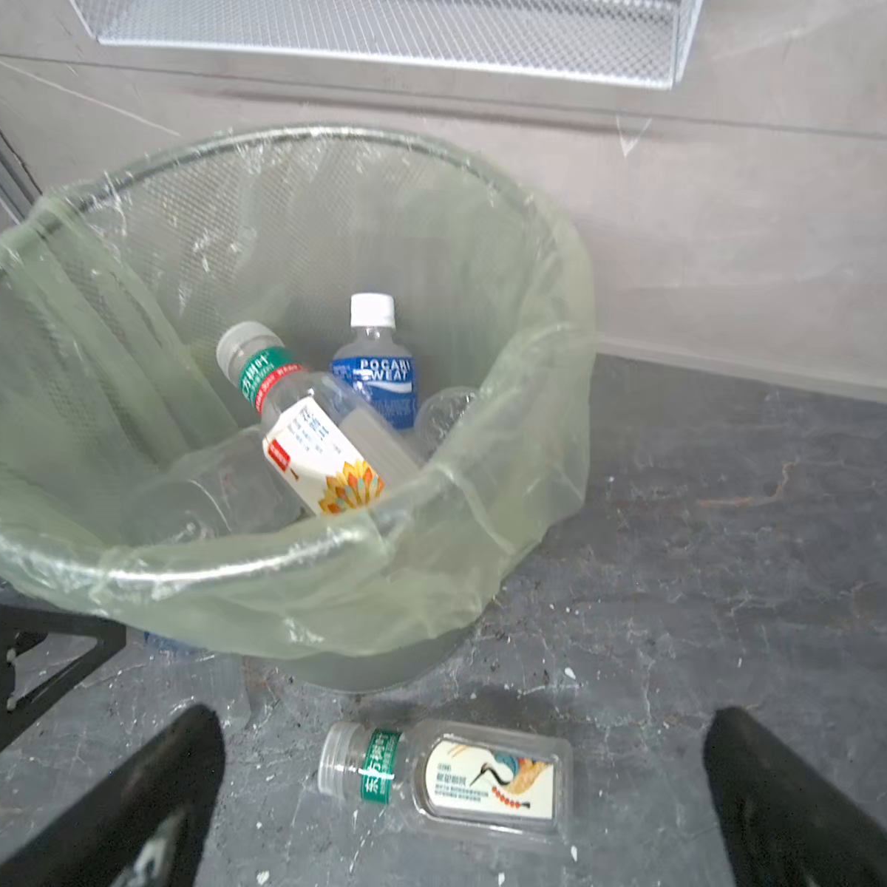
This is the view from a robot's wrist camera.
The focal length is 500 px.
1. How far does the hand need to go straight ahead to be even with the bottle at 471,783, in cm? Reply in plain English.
The gripper's remaining advance to be level with the bottle at 471,783 is 12.0 centimetres.
